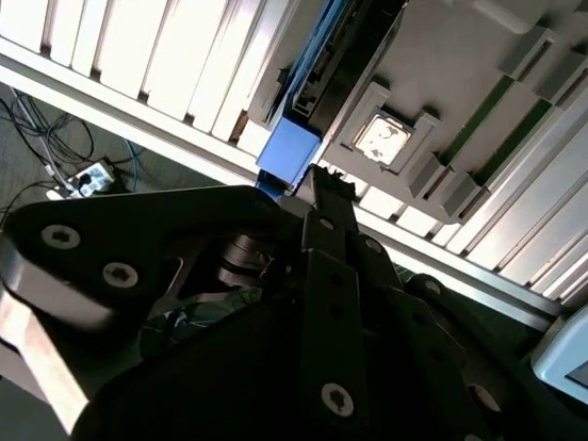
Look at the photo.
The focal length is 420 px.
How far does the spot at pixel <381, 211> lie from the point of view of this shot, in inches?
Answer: Around 15.0 inches.
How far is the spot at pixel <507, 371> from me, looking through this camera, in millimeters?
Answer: The camera is 99 millimeters from the spot at pixel <507, 371>.
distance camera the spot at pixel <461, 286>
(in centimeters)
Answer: It's 41.7 centimeters away.
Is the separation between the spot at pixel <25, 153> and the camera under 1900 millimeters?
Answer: Yes
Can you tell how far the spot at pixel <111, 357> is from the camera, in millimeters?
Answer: About 71 millimeters.
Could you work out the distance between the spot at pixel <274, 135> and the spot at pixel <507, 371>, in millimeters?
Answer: Looks like 127 millimeters.
